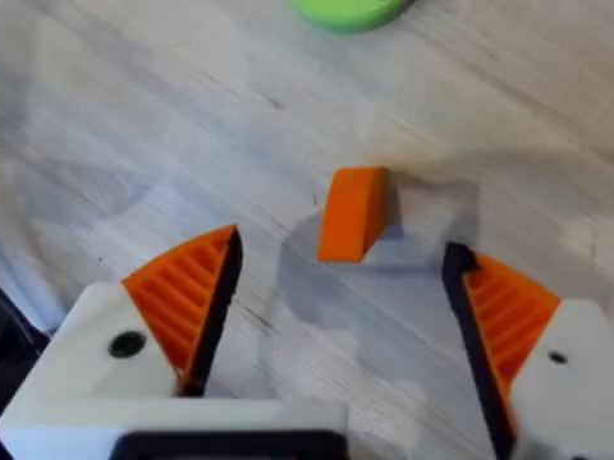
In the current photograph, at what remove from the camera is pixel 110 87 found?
319 millimetres

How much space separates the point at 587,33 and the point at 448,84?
7.6cm

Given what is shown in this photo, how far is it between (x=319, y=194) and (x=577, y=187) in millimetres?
147

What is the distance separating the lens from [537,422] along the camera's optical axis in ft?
0.431

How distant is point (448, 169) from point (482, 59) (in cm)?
6.3

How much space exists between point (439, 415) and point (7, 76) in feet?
1.220

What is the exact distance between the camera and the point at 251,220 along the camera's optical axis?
305 millimetres

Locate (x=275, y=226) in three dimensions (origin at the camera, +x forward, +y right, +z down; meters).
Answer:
(0.301, -0.020, -0.002)

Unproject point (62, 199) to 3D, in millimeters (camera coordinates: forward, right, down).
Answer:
(342, -172, -21)

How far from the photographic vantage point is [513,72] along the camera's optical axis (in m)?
0.250

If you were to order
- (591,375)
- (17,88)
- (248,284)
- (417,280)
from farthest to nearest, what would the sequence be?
(17,88) > (248,284) > (417,280) > (591,375)

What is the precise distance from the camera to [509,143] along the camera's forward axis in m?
0.255

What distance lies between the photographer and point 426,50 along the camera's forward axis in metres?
0.261

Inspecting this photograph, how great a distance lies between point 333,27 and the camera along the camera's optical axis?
267 mm

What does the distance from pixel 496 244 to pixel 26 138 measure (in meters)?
0.326

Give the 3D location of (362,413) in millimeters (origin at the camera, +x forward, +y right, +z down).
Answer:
(304, 36, 119)

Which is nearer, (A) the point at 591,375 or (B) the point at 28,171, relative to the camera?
(A) the point at 591,375

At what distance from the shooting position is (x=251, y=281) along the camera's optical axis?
0.311 m

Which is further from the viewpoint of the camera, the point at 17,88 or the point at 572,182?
the point at 17,88

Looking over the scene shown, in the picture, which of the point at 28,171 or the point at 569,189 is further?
the point at 28,171

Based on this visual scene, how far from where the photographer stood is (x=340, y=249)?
20.3 centimetres

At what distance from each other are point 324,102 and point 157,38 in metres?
0.118

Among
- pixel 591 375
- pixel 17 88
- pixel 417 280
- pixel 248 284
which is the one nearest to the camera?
pixel 591 375
